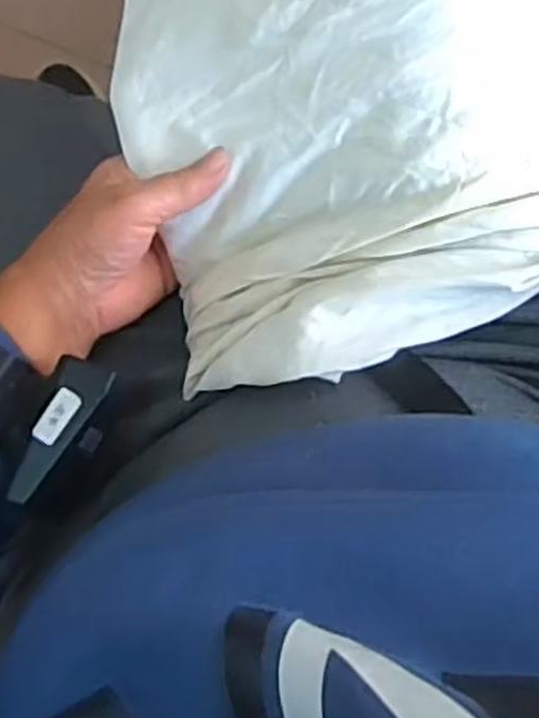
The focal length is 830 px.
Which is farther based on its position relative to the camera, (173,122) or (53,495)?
(173,122)

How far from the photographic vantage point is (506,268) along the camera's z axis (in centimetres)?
40.6

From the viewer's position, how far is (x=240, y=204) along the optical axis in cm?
43.9

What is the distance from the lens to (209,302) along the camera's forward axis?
1.485 feet

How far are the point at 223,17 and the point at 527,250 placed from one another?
7.90 inches

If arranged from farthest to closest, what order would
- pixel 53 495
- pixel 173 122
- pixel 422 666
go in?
pixel 173 122
pixel 53 495
pixel 422 666

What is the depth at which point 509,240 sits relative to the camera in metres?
0.406

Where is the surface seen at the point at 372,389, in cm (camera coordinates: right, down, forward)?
(5.1, 1.4, 40.2)

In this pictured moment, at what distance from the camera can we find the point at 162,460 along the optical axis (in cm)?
40.3

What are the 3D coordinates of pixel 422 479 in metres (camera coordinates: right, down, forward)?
(0.058, 0.044, 0.313)

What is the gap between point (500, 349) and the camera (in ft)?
1.433

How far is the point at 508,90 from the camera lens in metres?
0.400

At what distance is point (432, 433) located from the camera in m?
0.348

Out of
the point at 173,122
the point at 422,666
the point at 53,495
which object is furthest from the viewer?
the point at 173,122

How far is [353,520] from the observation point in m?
0.295

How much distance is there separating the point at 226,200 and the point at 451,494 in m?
0.211

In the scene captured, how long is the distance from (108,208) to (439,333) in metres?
0.174

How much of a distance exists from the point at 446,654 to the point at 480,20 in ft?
0.997

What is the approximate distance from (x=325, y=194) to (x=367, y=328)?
0.075 meters

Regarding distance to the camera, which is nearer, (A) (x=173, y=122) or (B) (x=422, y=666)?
(B) (x=422, y=666)

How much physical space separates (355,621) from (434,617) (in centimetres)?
2.4

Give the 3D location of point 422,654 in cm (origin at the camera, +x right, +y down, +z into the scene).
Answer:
(4.6, 8.5, 24.8)
